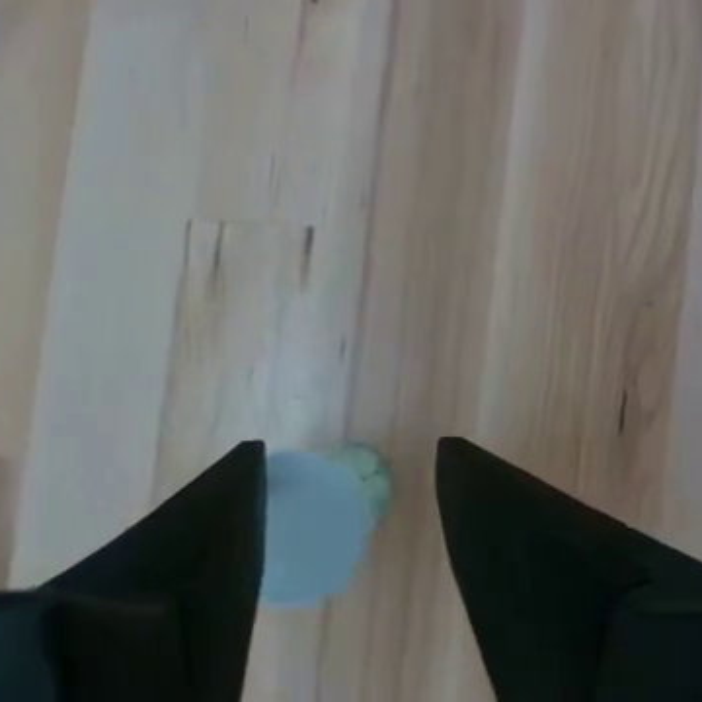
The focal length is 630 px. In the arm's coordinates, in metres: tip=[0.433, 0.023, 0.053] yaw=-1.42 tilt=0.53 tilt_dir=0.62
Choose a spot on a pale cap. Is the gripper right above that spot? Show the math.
Pale cap: at (314, 527)
Where the gripper would land: (348, 467)
Gap right in the image ~ -0.005 m
Gap up in the image ~ -0.009 m
Image right, in the arm's axes = (cos(yaw), sin(yaw)) = (cos(-1.42), sin(-1.42)) = (0.150, -0.989)
Image up, in the arm's axes = (-sin(yaw), cos(yaw)) = (0.989, 0.150)
Move = gap right * image right + gap up * image up = -0.005 * (0.150, -0.989) + (-0.009) * (0.989, 0.150) = (-0.010, 0.004) m
Goal = tip + move = (0.433, 0.023) + (-0.010, 0.004) = (0.423, 0.027) m
Length of the move = sqrt((-0.010)**2 + 0.004**2) = 0.011 m
Lined up (within 0.02 m)? 0.011 < 0.02, so yes
